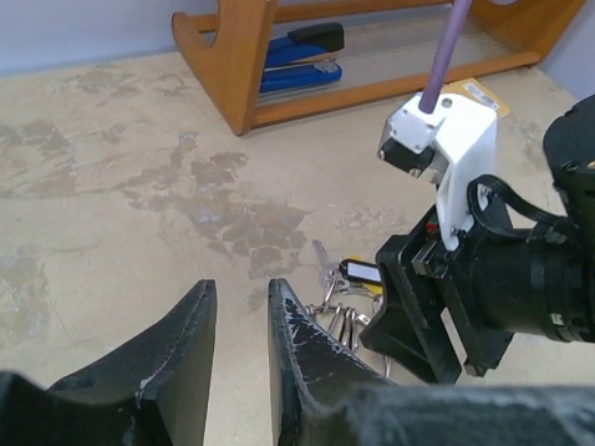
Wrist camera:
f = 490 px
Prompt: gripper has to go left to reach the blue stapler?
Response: no

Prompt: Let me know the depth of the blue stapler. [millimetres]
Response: The blue stapler is at a depth of 538 mm.

